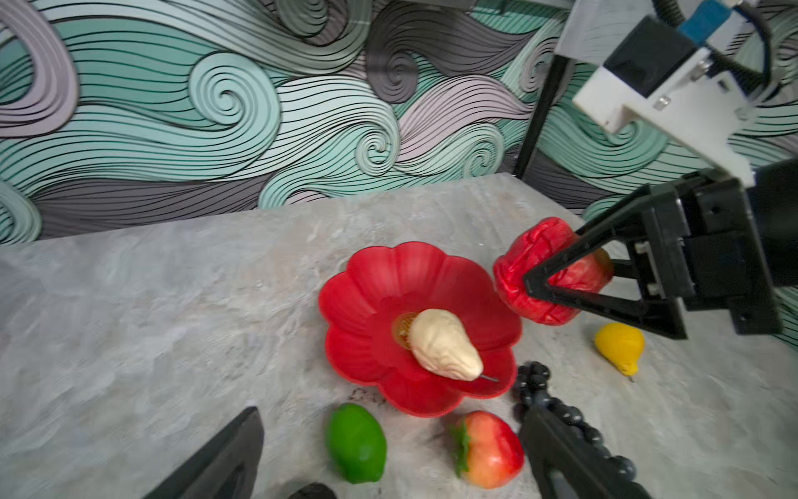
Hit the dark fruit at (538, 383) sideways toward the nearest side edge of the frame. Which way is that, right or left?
Right.
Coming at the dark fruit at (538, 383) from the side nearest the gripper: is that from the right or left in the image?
Left.
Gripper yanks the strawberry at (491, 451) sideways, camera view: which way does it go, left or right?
Left.
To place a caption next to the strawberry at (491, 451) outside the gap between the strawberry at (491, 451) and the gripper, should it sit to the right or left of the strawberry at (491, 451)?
Right.
